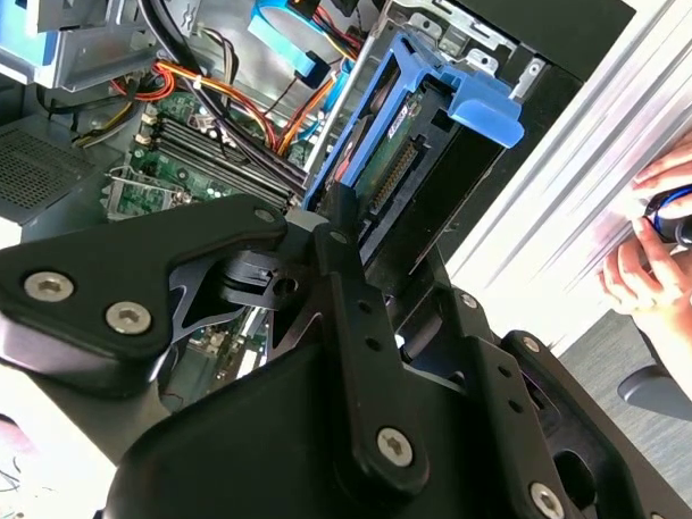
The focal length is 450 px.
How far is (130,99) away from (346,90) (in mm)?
197

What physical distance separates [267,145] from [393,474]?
318mm

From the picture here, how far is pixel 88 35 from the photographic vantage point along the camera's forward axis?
26.0cm

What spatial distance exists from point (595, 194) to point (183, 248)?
1.464ft

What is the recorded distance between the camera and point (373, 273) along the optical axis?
13.7 cm

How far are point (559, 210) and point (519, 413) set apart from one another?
41.1 cm

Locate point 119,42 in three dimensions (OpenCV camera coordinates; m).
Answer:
(-0.154, -0.148, 0.301)

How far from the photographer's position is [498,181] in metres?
0.250

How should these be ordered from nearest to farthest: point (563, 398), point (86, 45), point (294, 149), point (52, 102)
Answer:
point (563, 398), point (86, 45), point (294, 149), point (52, 102)

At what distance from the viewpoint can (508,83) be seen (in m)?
0.222

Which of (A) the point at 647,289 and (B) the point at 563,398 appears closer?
(B) the point at 563,398

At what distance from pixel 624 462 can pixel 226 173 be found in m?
0.390

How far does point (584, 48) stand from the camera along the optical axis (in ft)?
0.702

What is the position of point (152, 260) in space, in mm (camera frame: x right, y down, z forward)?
(-35, 0, 80)

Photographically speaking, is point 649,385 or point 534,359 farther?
point 649,385

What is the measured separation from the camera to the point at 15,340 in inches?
2.42

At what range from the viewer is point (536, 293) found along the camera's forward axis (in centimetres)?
49.7

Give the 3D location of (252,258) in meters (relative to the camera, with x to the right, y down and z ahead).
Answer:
(-0.022, 0.000, 0.107)

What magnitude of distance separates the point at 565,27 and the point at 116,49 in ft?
0.913

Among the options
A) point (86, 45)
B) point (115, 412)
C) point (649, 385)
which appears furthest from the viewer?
point (649, 385)

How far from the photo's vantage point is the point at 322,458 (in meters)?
0.065

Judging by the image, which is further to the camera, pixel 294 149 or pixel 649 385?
pixel 649 385

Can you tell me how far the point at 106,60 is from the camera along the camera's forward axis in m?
0.295
